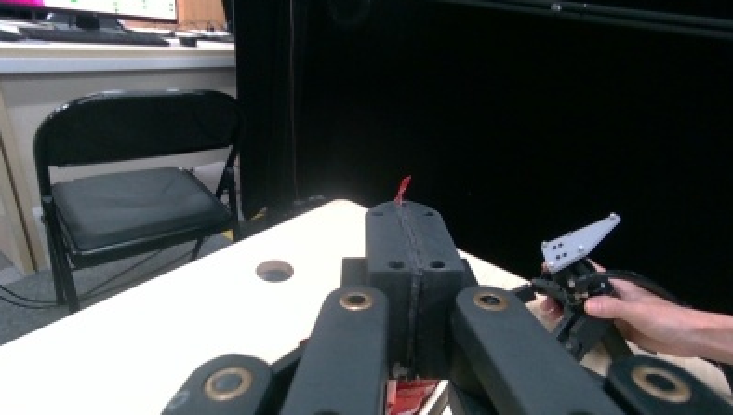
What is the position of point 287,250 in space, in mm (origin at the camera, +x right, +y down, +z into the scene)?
(-114, 62, 580)

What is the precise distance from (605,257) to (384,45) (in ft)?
2.899

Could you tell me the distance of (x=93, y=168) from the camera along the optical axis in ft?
4.403

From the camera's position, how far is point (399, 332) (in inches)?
3.22

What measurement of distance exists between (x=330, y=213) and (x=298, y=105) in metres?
0.997

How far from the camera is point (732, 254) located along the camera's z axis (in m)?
0.876

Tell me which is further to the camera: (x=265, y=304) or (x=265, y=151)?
(x=265, y=151)

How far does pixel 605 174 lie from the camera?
3.217 feet

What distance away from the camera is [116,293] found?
130.9 centimetres

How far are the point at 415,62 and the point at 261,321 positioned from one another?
0.998m

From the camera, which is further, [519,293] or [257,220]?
[257,220]

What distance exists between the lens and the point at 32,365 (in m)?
0.350

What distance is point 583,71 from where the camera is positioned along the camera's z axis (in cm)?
95.6

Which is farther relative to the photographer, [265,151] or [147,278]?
[265,151]

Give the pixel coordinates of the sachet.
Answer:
[400, 188]

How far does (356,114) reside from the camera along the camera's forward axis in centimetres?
142.6

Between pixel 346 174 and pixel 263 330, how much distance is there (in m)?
1.128

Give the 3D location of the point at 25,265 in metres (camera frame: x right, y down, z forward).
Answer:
(-1.118, 0.189, 1.286)
